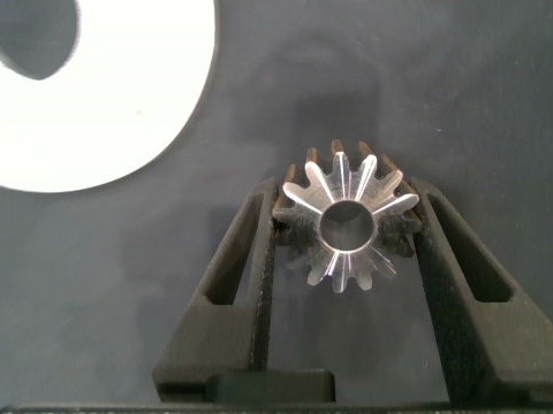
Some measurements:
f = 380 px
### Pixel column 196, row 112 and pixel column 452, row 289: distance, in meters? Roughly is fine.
Approx. 0.12m.

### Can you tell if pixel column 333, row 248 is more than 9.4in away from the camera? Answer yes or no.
No.

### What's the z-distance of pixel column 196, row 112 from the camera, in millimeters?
Approx. 157mm.

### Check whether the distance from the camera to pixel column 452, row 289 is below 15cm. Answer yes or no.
Yes.

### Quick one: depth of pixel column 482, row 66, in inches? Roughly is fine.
Approx. 5in.

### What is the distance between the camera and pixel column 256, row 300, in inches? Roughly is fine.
Approx. 3in.

